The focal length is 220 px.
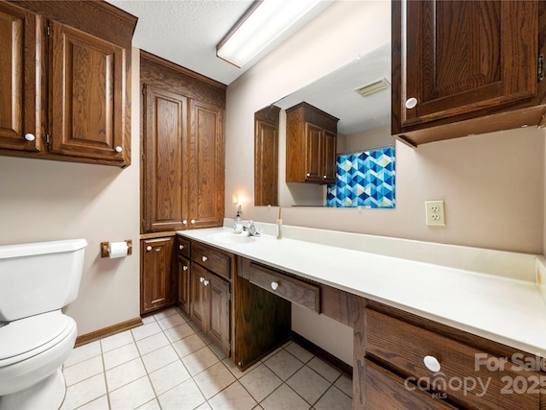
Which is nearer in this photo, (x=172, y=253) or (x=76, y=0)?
(x=76, y=0)

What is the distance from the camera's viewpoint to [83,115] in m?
1.40

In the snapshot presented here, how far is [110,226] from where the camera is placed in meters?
1.73

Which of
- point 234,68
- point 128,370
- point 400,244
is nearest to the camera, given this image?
point 400,244

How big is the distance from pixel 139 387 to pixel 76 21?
235 cm

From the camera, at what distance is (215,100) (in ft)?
7.74

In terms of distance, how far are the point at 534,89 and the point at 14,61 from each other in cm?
232

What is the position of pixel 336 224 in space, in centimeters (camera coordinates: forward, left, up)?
(145, -42, -13)

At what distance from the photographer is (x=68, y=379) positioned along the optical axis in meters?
1.27

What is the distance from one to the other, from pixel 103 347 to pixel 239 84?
8.47ft

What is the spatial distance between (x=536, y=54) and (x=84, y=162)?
234 centimetres

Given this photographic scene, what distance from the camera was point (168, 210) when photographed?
2059 mm

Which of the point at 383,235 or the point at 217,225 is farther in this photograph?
the point at 217,225

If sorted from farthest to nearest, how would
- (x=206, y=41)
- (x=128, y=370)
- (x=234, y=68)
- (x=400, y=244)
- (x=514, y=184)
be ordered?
(x=234, y=68)
(x=206, y=41)
(x=128, y=370)
(x=400, y=244)
(x=514, y=184)

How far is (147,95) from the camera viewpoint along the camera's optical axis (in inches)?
75.7

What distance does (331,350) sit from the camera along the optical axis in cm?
149

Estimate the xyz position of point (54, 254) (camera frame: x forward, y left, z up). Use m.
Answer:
(1.35, 1.41, -0.32)

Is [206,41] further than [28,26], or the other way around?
[206,41]

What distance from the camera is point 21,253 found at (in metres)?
1.24

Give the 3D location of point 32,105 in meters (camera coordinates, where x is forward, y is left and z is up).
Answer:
(1.24, 1.43, 0.59)

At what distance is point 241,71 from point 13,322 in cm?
251

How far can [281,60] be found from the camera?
1.76 meters

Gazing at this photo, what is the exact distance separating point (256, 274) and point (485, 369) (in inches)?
35.3
